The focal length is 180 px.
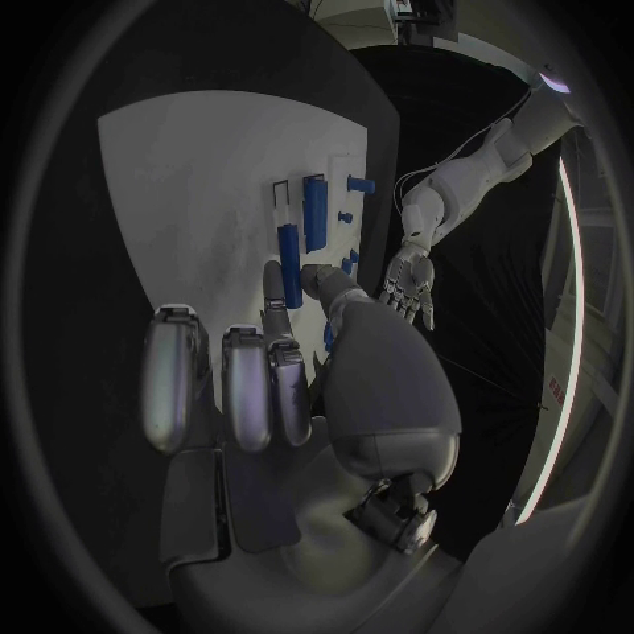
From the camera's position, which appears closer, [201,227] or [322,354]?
[201,227]

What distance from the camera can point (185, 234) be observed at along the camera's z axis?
0.319ft

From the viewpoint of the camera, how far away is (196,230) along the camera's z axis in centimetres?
10.3

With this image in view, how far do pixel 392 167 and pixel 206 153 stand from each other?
0.636m

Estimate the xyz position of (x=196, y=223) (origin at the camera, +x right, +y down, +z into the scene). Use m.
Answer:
(-0.081, -0.051, 0.101)

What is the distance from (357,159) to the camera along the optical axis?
0.851 feet

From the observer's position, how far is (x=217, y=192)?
0.107 metres

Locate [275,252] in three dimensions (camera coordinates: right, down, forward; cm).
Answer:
(-3.9, -5.3, 17.8)

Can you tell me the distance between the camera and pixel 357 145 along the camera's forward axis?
0.253m

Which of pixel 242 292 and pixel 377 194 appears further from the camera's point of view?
pixel 377 194

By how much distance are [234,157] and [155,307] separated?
0.104 meters

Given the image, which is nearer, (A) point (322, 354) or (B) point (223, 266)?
(B) point (223, 266)

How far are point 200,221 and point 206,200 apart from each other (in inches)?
0.51

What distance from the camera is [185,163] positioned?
8.0cm

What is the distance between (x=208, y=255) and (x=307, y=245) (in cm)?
10.6

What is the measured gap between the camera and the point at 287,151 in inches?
5.71

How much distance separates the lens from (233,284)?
14.6 centimetres

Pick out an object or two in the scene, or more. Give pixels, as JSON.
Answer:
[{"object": "blue bar", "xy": [287, 255]}]
